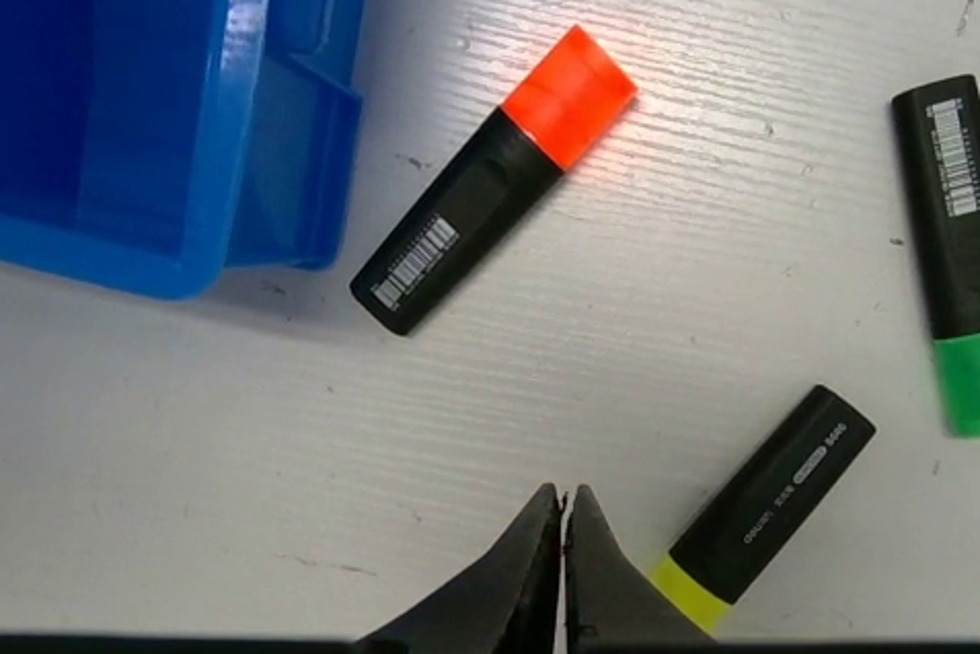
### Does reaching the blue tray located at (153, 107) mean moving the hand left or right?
left

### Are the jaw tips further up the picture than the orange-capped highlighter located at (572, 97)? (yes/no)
no

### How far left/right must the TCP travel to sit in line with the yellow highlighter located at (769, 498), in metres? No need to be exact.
right: 0.06 m

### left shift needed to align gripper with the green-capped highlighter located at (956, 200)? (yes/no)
no

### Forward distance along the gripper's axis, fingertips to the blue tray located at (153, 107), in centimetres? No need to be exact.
15 cm

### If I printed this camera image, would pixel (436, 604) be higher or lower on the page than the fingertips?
lower

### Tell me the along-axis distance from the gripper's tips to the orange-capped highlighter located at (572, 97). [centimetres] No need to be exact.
13 cm

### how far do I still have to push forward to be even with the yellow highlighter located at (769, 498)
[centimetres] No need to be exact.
6 cm

